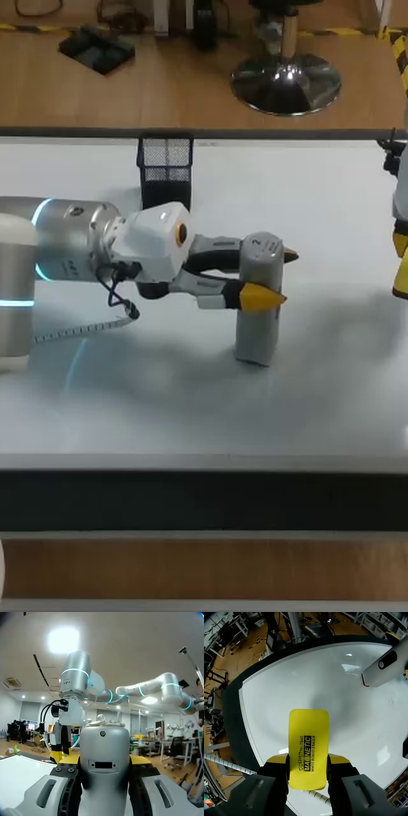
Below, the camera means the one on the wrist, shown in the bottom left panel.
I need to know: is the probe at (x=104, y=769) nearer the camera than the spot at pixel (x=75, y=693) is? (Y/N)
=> Y.
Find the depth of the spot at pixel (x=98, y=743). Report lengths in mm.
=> About 72 millimetres.
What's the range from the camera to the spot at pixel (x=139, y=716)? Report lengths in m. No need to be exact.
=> About 4.58 metres.
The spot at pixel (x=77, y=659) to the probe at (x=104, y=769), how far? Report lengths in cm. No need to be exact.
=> About 32 centimetres.
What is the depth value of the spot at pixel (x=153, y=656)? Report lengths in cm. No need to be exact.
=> About 148 centimetres.
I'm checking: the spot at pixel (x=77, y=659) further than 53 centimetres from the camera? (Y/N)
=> N.
